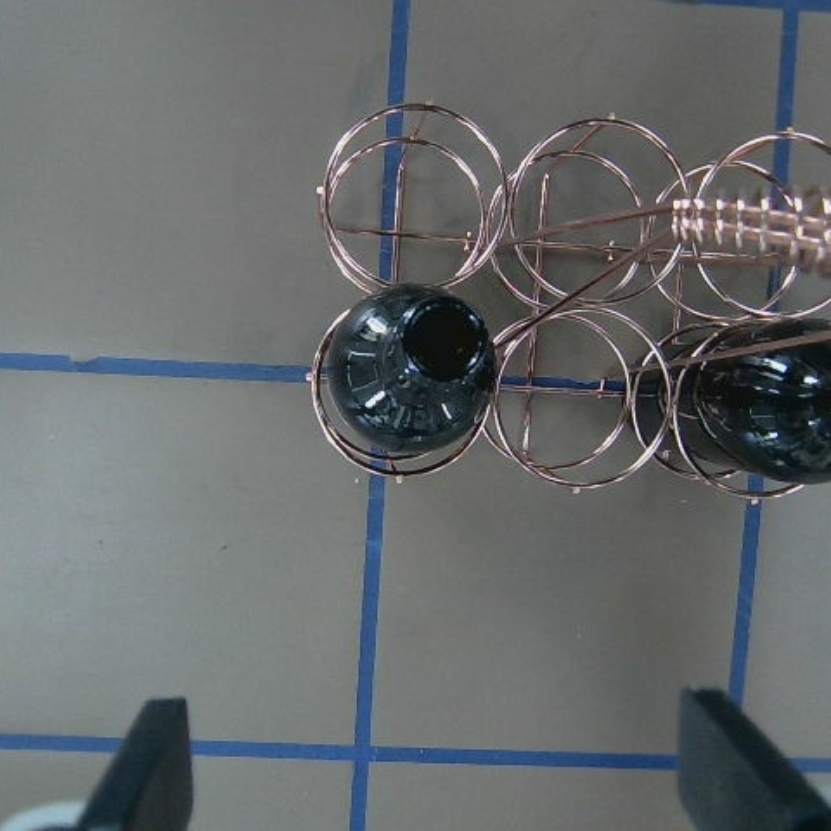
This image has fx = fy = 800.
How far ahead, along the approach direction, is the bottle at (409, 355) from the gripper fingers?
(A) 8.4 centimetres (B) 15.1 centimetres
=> (A)
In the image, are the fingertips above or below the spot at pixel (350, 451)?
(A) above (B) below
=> (B)
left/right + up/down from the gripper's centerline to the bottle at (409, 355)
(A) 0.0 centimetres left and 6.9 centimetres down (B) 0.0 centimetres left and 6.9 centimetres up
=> (B)
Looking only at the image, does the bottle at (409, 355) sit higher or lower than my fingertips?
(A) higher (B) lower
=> (A)
